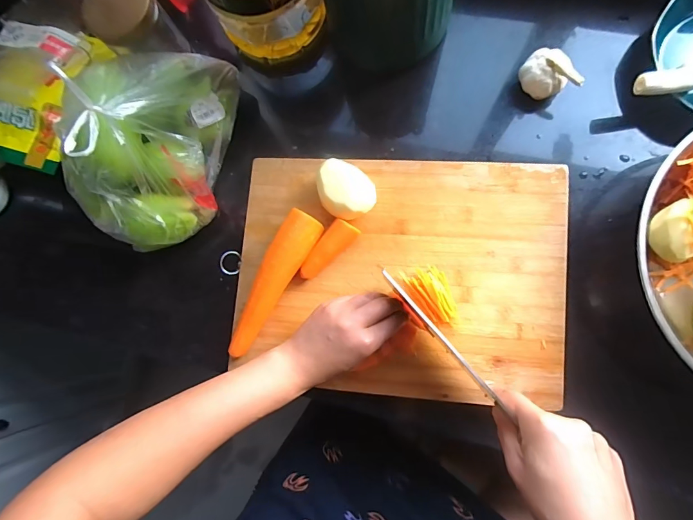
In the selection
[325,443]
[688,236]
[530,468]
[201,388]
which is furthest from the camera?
[325,443]

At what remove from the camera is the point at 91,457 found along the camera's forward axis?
27.6 cm

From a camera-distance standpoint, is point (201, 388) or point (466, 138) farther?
point (466, 138)

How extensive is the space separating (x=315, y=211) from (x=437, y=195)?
146 mm

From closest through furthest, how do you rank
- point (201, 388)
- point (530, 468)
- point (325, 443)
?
point (530, 468) → point (201, 388) → point (325, 443)

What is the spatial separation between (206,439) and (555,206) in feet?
1.40

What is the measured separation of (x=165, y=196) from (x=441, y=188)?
0.32 metres

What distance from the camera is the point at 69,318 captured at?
0.48m

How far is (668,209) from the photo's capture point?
0.40 metres

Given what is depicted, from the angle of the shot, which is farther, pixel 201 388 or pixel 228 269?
pixel 228 269

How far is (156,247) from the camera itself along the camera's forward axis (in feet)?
1.52

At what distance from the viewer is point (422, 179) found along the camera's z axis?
0.45m

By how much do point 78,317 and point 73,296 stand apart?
29mm

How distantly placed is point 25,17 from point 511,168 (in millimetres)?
676

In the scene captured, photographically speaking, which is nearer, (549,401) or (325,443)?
(549,401)

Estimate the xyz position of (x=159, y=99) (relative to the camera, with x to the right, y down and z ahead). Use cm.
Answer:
(-19.6, -16.8, 39.7)

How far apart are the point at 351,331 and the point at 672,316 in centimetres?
35.6

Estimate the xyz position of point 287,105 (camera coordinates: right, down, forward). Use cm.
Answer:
(-10.4, -27.3, 66.9)

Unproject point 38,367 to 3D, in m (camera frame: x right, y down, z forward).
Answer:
(-0.615, 0.214, 0.758)

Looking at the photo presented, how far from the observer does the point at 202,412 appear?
0.32m

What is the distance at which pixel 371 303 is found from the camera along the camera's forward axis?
1.241 ft

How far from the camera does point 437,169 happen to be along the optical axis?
0.45 m

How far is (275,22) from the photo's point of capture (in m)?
0.51
